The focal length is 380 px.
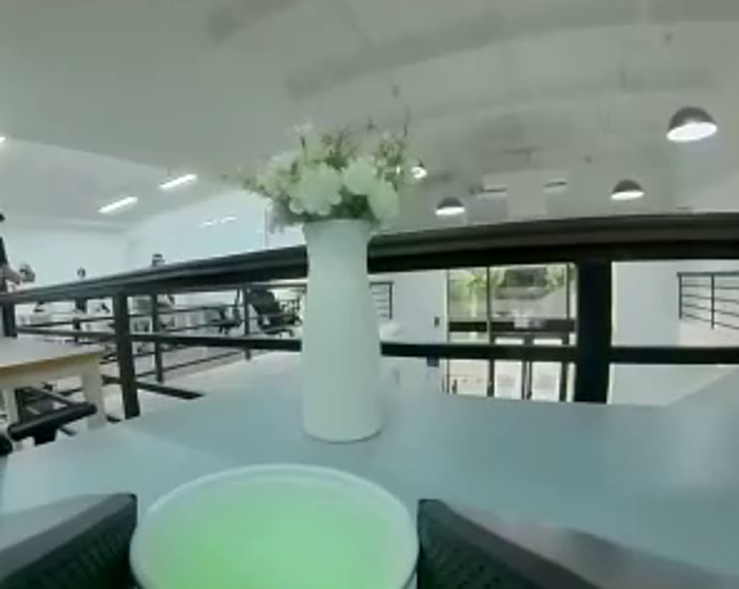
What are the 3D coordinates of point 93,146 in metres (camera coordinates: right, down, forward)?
(-2.173, -1.278, 2.458)

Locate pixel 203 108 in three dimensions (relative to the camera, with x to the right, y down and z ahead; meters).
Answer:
(-1.630, -1.971, 3.461)

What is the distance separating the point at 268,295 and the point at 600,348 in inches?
190.41

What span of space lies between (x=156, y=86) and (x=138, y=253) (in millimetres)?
2772

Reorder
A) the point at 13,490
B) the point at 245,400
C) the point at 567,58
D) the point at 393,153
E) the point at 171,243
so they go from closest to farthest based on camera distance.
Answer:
the point at 13,490
the point at 393,153
the point at 245,400
the point at 567,58
the point at 171,243

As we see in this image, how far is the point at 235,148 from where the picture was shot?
398.0 cm

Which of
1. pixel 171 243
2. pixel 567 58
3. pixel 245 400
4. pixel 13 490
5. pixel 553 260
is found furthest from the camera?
pixel 171 243

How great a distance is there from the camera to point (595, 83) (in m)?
4.246

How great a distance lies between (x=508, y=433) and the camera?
1.398 feet

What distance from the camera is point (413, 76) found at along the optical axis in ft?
14.596

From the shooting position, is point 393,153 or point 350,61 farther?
point 350,61

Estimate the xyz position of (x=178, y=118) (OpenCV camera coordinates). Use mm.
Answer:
(-1779, -1767, 3205)

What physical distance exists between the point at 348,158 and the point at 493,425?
0.349 meters

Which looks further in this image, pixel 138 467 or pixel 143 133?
pixel 143 133

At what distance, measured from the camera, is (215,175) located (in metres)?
3.705

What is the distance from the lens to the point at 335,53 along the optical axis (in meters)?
4.109

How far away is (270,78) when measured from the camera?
167.69 inches

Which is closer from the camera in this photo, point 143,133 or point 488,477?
point 488,477

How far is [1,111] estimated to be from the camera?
67.66 inches

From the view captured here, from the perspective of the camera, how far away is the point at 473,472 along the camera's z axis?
0.333m

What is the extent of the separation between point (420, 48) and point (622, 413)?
4.635 metres

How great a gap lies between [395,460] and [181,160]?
12.430 ft

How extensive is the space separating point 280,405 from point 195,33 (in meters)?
4.143
